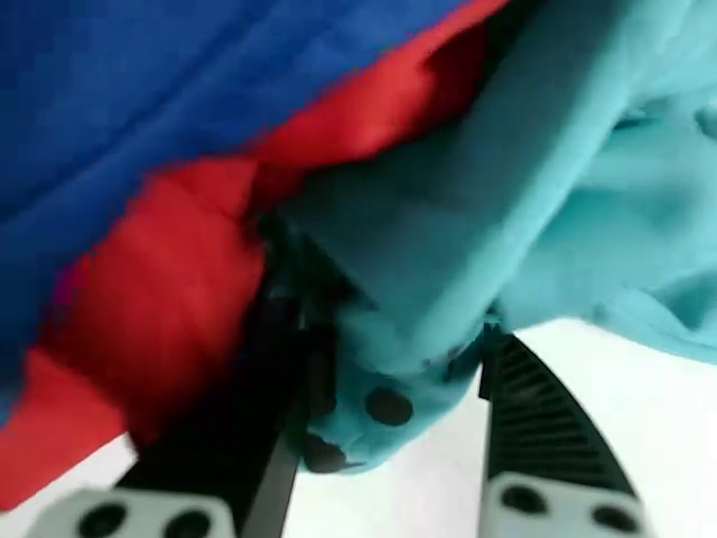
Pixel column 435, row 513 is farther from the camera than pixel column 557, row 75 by 107 mm.
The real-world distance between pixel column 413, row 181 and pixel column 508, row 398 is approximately 47 mm.
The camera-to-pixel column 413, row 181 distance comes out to 85 mm.
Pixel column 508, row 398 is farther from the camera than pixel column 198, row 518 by 26 mm.
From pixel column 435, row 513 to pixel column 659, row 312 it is 99 mm.
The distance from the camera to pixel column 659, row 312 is 138 mm.
